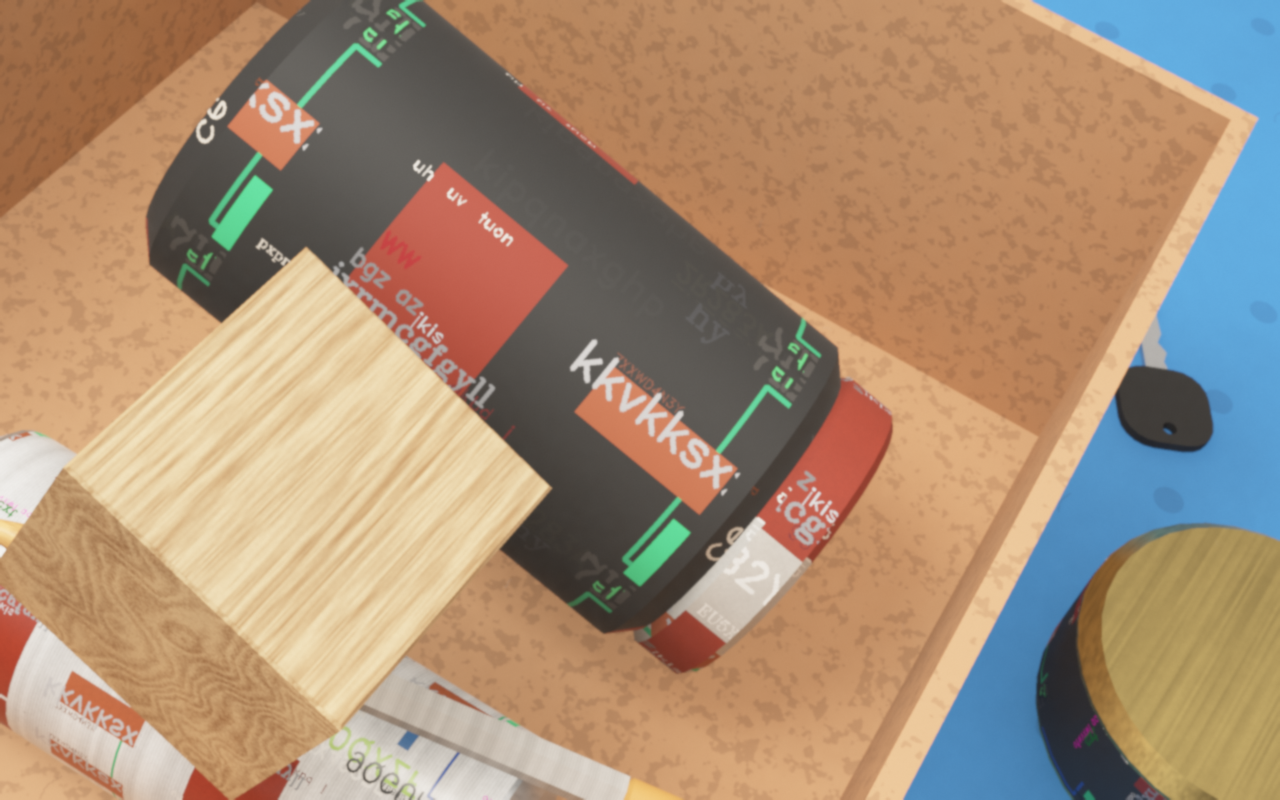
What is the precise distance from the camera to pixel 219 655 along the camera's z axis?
1.032ft

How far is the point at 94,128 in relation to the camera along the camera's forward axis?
510 millimetres

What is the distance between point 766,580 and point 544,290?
0.074m

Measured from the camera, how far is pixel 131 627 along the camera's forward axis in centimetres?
32.7

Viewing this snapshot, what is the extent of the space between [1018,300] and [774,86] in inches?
3.19

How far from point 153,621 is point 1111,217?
0.248 m

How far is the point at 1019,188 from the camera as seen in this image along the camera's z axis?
466mm

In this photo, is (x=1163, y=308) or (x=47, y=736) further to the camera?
(x=1163, y=308)

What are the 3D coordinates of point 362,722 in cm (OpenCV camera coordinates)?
(-5.2, 6.0, 36.6)

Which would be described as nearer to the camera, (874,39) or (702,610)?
(702,610)

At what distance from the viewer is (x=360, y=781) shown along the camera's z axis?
361 millimetres

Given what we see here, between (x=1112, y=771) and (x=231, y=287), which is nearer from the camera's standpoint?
(x=231, y=287)

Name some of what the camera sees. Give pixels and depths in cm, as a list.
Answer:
- key [1162,402]: 53.3 cm

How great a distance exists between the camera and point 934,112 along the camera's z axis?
0.464 m

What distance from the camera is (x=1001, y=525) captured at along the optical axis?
1.328 ft

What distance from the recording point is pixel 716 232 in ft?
1.724

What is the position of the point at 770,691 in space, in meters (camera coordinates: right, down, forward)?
(0.030, 0.067, 0.451)

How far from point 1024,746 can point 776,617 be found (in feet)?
0.214
